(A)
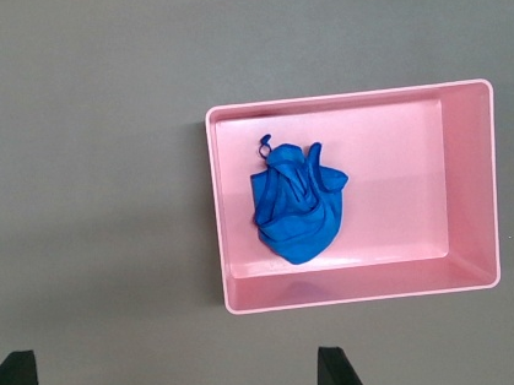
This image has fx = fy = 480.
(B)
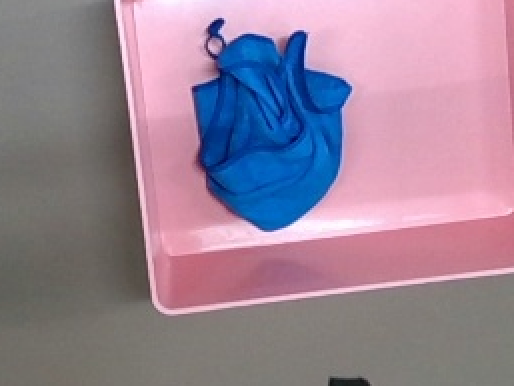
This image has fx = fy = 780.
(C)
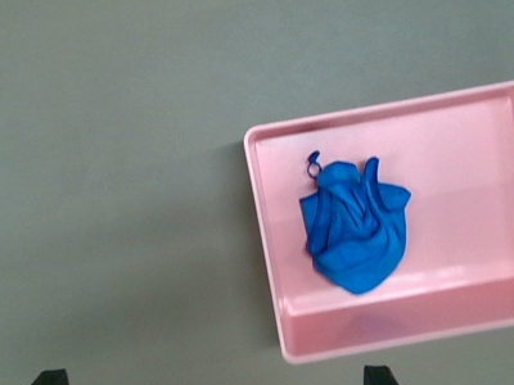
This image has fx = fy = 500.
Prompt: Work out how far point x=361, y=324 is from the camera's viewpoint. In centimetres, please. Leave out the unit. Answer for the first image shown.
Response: 67.8

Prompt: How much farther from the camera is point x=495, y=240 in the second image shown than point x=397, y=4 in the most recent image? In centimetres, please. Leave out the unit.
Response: 9.2

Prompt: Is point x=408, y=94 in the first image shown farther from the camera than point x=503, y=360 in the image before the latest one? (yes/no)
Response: no

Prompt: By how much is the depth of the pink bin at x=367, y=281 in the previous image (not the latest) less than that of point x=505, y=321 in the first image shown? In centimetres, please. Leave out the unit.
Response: 10.1

